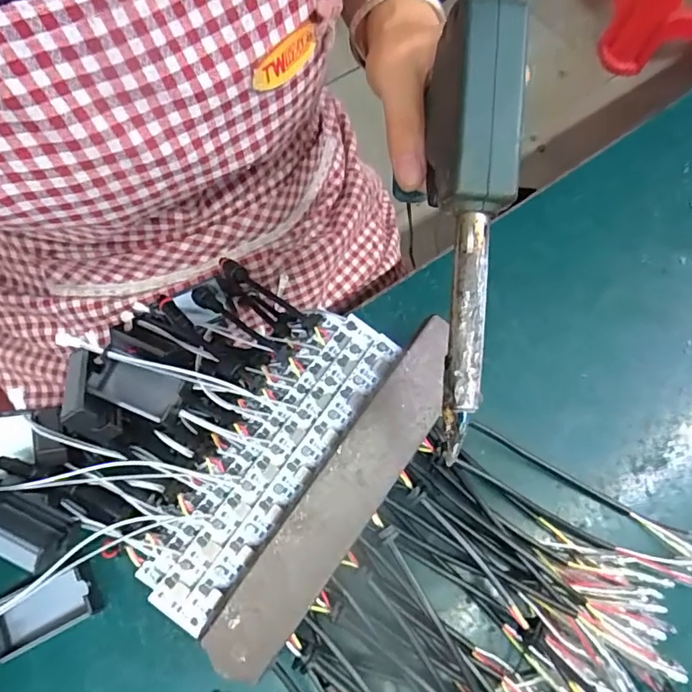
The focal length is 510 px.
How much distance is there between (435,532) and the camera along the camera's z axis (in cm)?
28.3

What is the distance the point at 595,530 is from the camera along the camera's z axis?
0.969ft

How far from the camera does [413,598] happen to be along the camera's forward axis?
0.867 ft

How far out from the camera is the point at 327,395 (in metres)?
0.29

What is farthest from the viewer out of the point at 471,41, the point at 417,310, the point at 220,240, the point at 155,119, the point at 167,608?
the point at 220,240

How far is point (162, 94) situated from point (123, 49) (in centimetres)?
2.2

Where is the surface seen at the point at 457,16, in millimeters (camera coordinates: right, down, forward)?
(44, -131, 209)

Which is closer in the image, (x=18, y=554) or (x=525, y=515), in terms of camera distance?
(x=18, y=554)

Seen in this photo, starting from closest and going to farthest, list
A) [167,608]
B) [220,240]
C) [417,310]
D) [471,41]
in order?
[471,41] → [167,608] → [417,310] → [220,240]

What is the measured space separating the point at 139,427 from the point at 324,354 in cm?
11.9

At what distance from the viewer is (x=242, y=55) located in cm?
23.3

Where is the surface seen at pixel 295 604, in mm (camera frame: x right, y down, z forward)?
(-24, 122, 240)

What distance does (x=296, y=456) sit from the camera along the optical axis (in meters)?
0.28

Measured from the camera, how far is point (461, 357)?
21.2 centimetres

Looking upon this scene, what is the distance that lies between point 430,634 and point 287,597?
8.0 centimetres

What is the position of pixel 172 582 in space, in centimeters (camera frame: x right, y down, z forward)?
(-8.8, 12.0, 25.8)

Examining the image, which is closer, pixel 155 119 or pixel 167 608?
pixel 155 119

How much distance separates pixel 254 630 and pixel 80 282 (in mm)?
273

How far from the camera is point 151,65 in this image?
0.21m

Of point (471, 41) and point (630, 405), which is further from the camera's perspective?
point (630, 405)

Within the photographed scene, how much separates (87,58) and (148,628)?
0.892ft

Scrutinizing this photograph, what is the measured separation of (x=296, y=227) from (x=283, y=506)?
228 mm

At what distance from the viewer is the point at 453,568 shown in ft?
0.92
